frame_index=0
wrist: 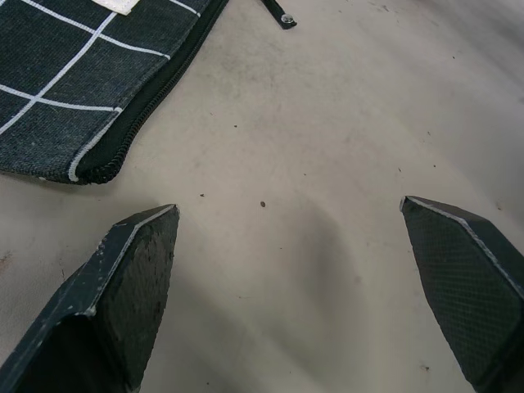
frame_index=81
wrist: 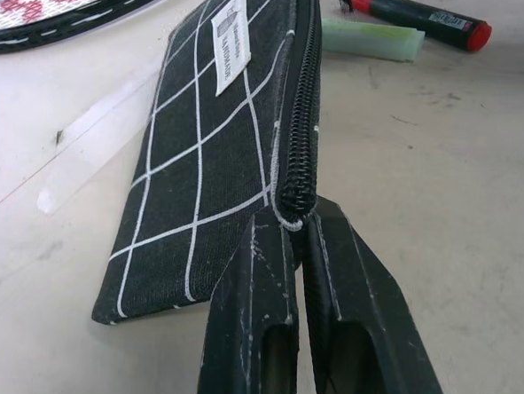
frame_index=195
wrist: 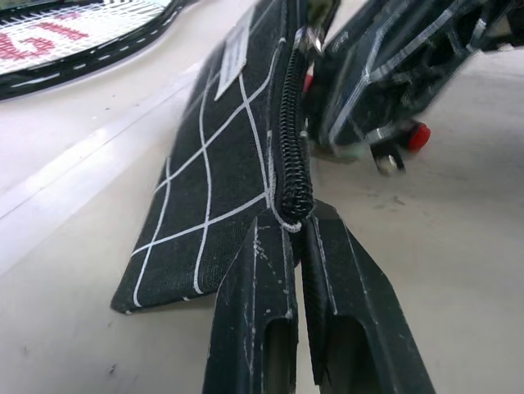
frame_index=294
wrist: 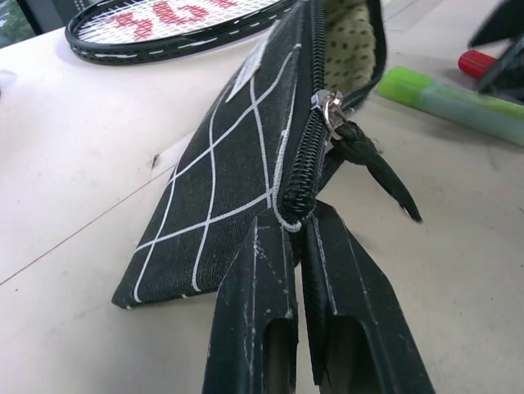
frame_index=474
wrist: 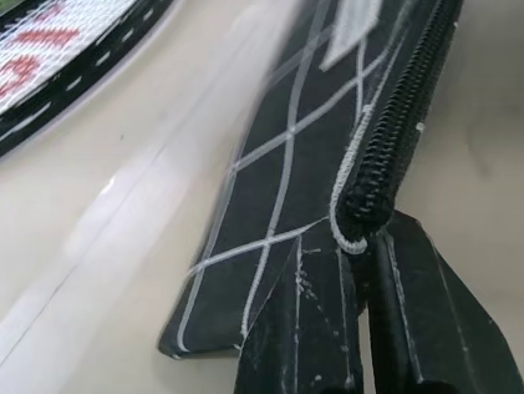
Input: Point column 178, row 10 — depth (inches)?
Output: 15.7 inches.
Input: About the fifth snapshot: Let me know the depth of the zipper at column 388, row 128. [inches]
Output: 3.6 inches.
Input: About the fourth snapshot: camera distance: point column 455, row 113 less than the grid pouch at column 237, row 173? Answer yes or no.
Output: No.
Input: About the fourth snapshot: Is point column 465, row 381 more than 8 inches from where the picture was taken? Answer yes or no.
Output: No.
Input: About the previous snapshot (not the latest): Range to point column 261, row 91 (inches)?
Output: 5.7 inches.
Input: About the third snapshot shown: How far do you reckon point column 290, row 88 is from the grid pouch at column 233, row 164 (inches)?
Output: 1.9 inches.
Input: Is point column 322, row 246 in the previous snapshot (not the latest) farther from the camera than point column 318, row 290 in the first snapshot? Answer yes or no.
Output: No.
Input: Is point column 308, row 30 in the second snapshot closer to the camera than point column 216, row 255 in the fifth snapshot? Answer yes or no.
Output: Yes.
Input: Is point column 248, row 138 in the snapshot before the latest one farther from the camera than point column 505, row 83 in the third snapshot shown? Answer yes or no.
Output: No.
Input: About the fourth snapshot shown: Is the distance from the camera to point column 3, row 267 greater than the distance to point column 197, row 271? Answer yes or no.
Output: Yes.
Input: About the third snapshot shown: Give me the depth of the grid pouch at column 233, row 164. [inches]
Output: 5.6 inches.
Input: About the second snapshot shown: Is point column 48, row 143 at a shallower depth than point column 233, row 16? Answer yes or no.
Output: No.
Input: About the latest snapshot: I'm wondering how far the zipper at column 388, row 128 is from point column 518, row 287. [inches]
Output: 2.7 inches.
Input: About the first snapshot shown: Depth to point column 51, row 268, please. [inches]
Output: 3.7 inches.
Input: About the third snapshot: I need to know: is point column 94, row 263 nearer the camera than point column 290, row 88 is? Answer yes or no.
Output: No.
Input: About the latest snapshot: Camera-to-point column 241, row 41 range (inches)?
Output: 12.2 inches.
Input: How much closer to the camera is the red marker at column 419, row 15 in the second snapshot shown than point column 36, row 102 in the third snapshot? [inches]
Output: 2.3 inches.
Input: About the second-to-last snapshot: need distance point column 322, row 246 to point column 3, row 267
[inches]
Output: 7.2 inches.
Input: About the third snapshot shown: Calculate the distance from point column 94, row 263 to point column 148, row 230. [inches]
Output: 1.2 inches.
